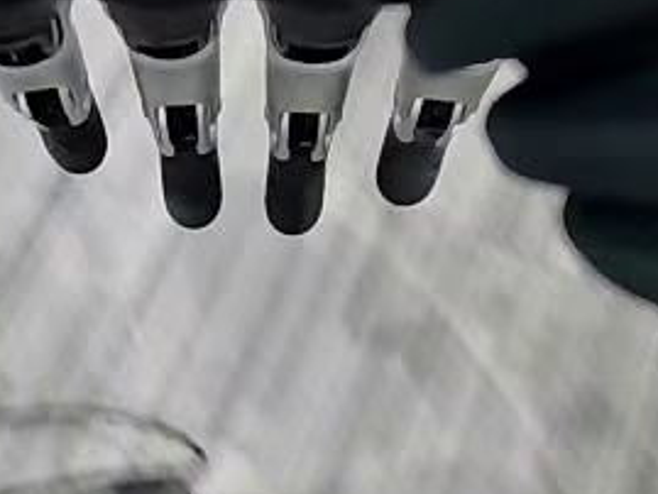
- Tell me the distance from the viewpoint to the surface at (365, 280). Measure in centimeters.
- 60.6cm
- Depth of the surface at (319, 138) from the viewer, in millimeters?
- 161mm
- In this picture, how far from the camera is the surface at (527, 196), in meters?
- 0.669m
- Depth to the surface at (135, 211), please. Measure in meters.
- 0.572m
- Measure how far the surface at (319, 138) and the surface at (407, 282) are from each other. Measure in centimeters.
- 46.2cm
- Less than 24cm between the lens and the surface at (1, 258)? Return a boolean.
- false
